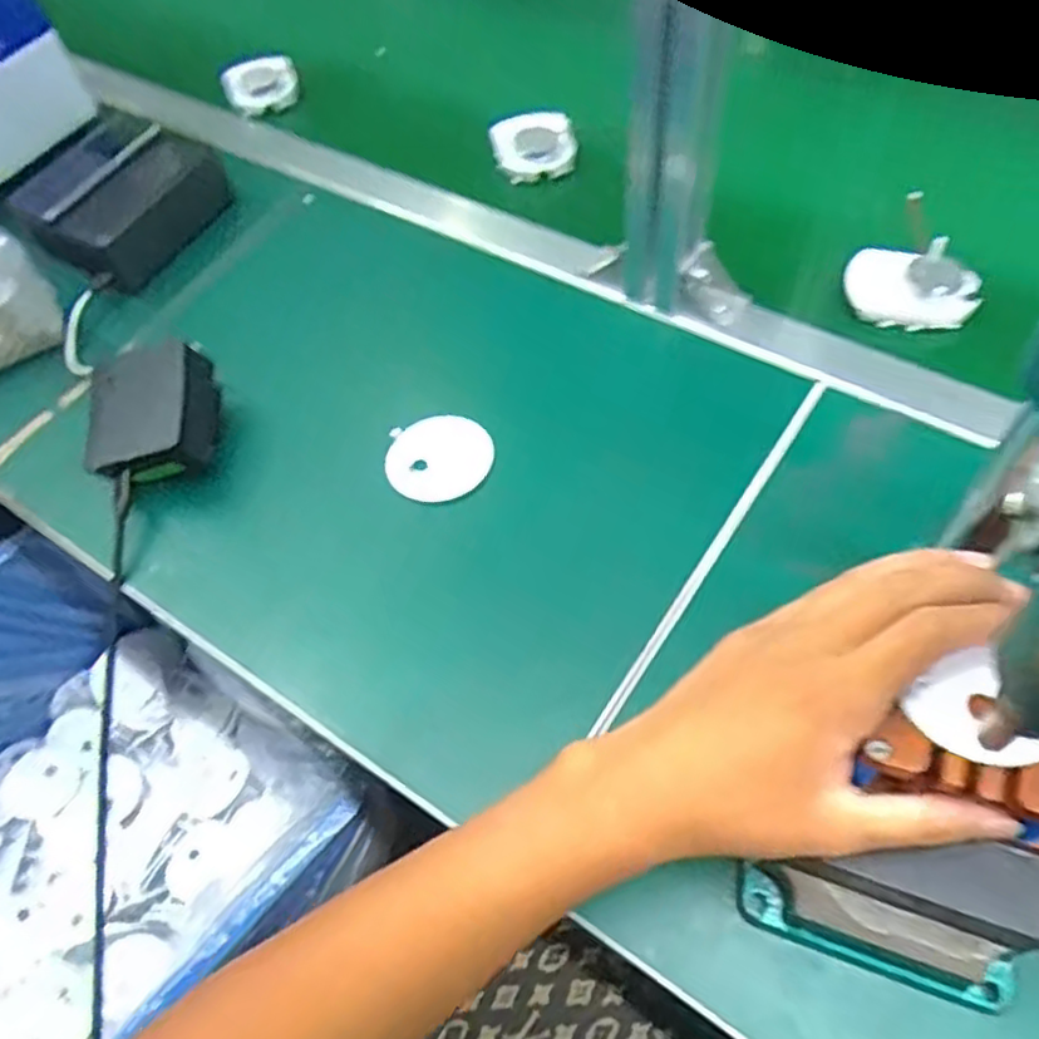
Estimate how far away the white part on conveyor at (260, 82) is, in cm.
71.9
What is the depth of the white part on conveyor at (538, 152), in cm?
65.3
